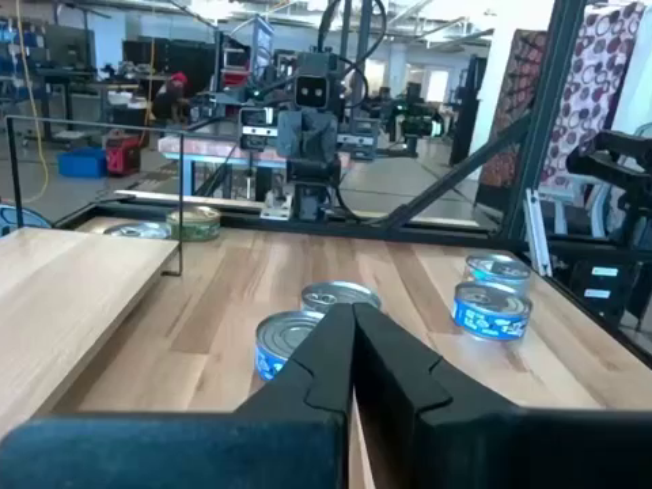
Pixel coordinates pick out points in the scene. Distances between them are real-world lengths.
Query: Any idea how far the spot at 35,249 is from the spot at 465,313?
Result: Looks like 0.48 m.
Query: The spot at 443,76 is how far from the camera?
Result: 4.06 m.
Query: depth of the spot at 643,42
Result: Around 2.46 m.
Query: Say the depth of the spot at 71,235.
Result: That's 0.53 m.
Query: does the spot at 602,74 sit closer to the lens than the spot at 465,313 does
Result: no
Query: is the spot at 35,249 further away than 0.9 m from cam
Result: no
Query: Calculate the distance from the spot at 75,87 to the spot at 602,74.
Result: roughly 4.43 m
